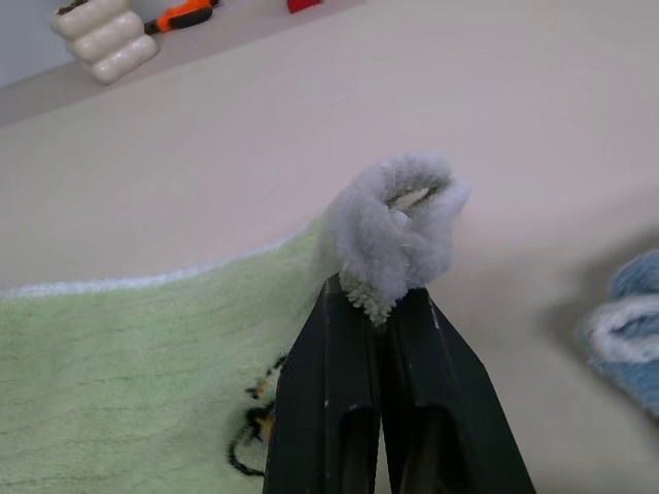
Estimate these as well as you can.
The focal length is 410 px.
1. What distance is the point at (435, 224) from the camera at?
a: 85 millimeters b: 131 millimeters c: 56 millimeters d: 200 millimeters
a
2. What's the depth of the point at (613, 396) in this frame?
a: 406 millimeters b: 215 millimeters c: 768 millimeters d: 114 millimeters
d
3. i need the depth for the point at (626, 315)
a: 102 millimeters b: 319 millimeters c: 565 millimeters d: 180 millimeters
a
